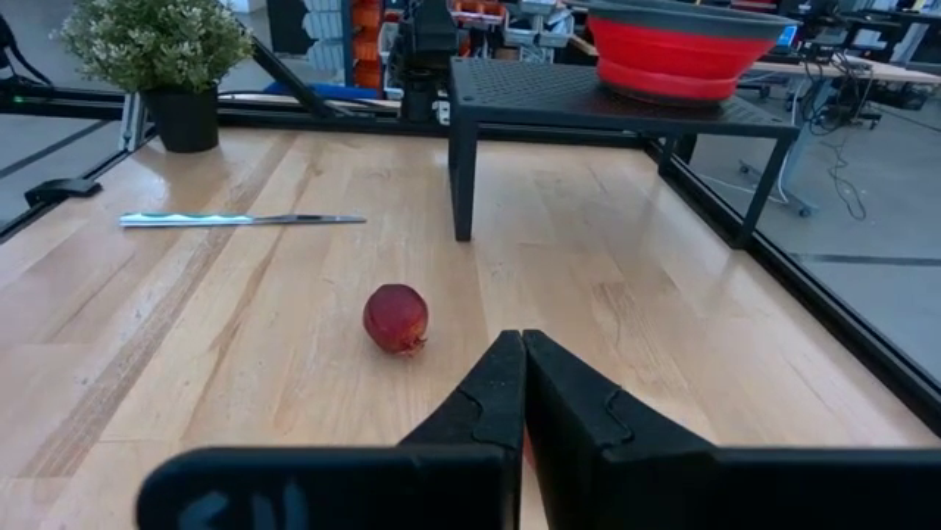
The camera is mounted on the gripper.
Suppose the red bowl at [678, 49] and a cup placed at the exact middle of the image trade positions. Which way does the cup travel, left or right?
Right.

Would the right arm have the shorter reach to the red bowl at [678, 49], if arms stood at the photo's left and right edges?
Yes.

